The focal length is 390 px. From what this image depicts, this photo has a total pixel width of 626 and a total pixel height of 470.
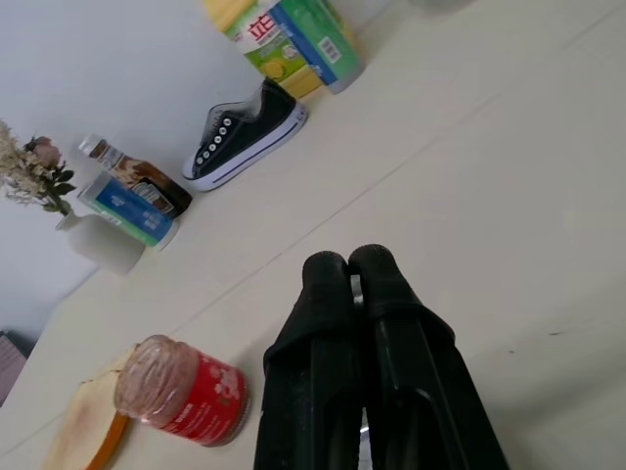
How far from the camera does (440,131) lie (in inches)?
12.98

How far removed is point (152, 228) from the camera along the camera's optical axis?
64.0 centimetres

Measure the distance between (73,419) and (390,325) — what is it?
50.9 cm

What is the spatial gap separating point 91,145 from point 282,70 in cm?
33.9

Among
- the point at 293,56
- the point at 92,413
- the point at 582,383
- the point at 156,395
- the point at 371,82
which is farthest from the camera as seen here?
the point at 293,56

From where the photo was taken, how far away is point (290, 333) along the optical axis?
2.69 inches

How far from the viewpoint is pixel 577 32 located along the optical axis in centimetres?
28.8

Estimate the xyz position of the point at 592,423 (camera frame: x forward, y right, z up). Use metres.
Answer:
(0.146, 0.108, -0.072)

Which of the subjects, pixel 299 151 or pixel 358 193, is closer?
pixel 358 193

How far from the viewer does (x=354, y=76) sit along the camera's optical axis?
20.65 inches

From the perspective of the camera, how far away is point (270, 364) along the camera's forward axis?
67 millimetres

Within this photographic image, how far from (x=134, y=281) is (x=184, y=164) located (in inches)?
8.96

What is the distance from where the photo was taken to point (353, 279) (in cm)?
8.9

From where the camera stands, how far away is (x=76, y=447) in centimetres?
39.6

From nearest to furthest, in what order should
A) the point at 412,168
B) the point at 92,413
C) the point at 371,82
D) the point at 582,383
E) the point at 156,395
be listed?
the point at 582,383 < the point at 156,395 < the point at 412,168 < the point at 92,413 < the point at 371,82

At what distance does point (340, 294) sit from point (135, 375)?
24.2 centimetres

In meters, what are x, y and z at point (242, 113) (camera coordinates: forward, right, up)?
(0.596, -0.105, 0.188)

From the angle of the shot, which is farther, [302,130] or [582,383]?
[302,130]

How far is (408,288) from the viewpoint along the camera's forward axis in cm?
7.6

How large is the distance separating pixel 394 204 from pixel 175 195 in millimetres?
487

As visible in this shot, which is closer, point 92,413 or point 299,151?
point 92,413

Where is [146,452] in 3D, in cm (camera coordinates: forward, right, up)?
(34.3, -14.7, -19.7)

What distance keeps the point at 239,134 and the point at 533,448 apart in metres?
0.54
